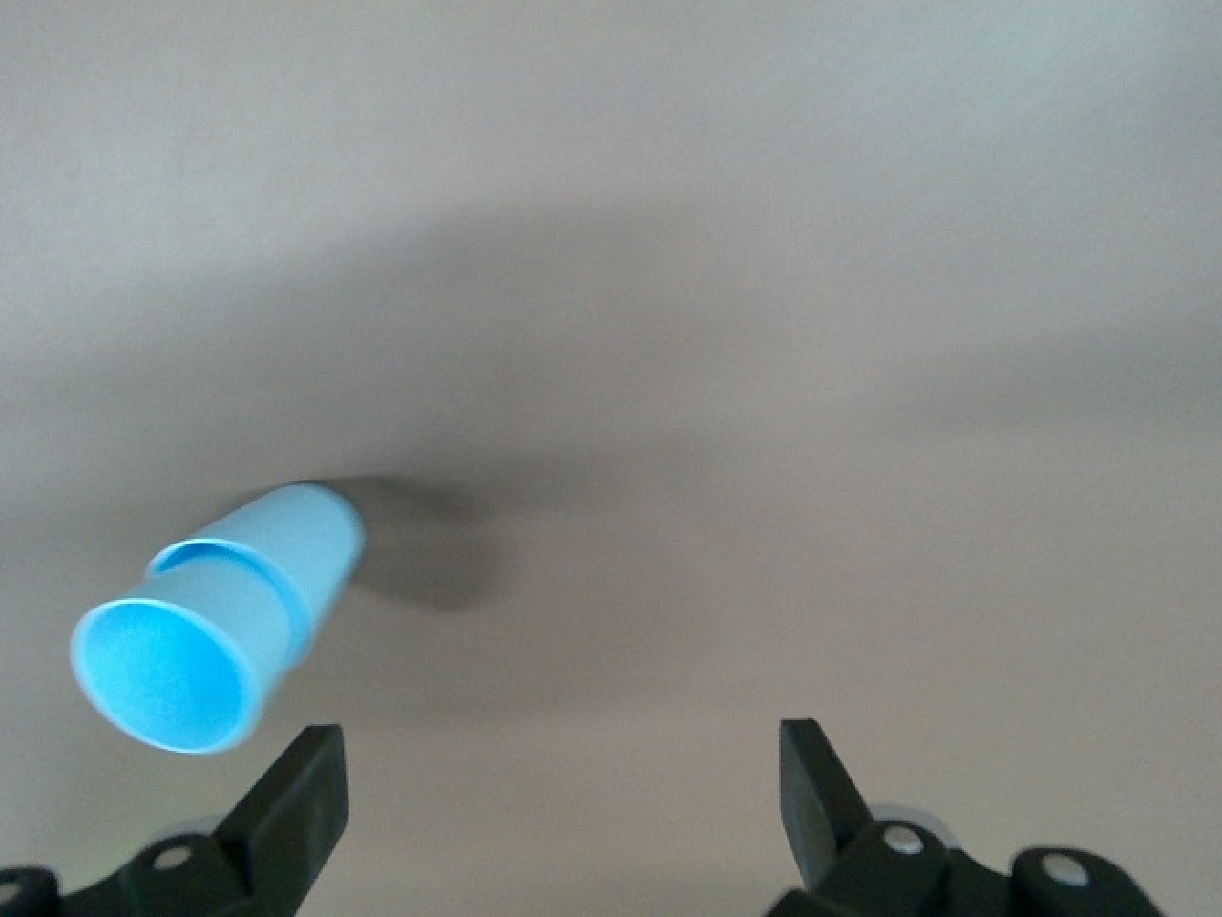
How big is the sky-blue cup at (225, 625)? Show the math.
Physical size ≈ 14.4 cm
Edge pixels: (113, 721), (356, 515)
Size in pixels = √((356 − 113)² + (721 − 515)²) = 319 px
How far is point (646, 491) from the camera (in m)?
0.378
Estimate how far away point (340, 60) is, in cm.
31.6
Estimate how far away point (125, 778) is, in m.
0.483
